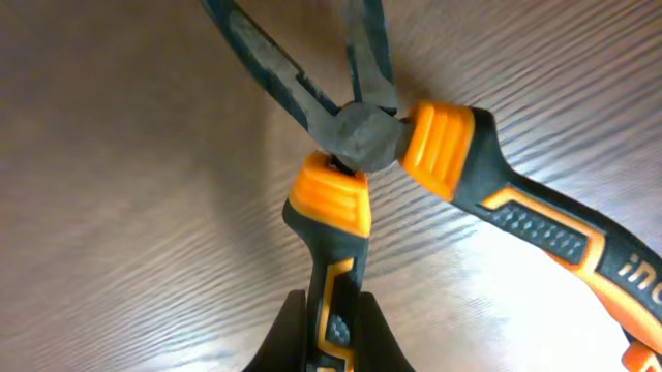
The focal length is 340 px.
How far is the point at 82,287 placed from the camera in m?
0.160

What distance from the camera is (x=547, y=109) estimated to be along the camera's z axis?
5.00 inches

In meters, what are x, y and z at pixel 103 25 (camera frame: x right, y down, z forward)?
(-0.079, -0.056, 0.117)

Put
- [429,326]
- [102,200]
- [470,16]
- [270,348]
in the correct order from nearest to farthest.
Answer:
1. [270,348]
2. [470,16]
3. [102,200]
4. [429,326]

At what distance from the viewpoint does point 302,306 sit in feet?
0.267

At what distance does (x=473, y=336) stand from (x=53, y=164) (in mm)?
209

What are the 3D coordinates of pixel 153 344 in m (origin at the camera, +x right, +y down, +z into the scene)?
(-0.091, 0.084, 0.174)

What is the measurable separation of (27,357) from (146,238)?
108mm

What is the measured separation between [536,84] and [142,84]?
0.481ft

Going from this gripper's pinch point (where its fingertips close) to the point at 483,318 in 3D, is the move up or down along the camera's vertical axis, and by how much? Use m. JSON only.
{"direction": "down", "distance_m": 0.032}

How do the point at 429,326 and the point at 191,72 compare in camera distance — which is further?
the point at 429,326

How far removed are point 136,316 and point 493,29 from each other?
0.202 metres

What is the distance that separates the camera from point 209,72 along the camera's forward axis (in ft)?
0.402

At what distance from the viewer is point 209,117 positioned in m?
0.129

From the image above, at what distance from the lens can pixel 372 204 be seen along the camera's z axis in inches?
5.60

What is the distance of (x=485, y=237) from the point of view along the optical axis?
149mm

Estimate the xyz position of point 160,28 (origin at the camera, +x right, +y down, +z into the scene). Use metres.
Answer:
(-0.059, -0.055, 0.117)

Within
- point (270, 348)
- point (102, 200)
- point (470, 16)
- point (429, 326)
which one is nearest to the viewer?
point (270, 348)

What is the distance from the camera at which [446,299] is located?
162mm

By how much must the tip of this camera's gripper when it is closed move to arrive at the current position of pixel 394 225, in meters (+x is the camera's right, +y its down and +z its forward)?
(0.029, -0.017, 0.052)

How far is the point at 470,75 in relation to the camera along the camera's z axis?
123 millimetres

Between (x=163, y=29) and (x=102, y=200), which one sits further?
(x=102, y=200)

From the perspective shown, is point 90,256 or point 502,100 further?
point 90,256

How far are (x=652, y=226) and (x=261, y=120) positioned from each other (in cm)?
17.5

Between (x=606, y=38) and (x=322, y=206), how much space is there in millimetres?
122

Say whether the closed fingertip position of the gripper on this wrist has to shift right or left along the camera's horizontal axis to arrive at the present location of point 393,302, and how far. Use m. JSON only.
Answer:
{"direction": "right", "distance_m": 0.032}

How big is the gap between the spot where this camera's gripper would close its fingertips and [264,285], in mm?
72
